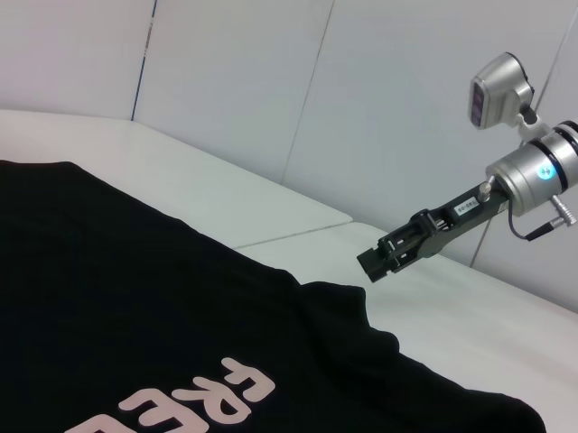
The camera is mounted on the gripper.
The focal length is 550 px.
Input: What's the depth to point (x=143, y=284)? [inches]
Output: 18.9 inches.
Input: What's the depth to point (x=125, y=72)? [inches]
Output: 41.7 inches.
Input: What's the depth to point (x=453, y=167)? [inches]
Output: 33.1 inches.
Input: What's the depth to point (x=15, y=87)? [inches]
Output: 36.4 inches.
